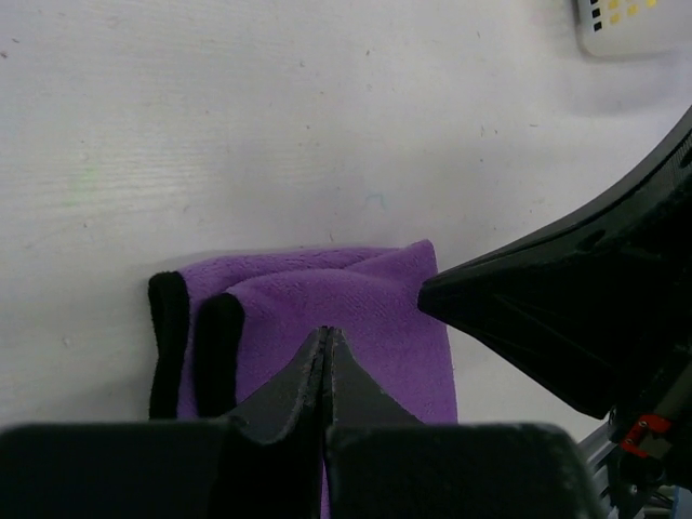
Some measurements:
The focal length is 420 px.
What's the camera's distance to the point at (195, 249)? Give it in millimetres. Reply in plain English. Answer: The point at (195, 249) lies at roughly 182 millimetres from the camera.
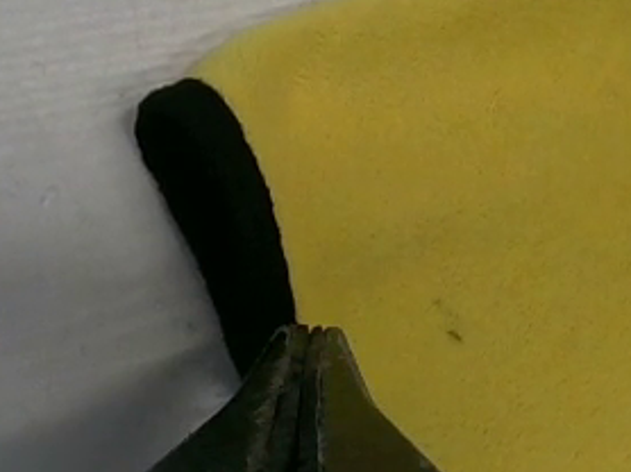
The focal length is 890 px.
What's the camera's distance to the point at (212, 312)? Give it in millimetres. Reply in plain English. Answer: The point at (212, 312) lies at roughly 172 millimetres from the camera.
